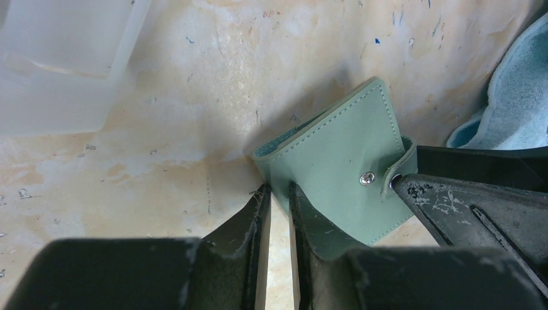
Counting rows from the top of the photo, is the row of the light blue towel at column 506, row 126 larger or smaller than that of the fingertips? Smaller
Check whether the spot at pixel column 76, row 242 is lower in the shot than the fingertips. Yes
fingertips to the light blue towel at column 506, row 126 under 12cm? No
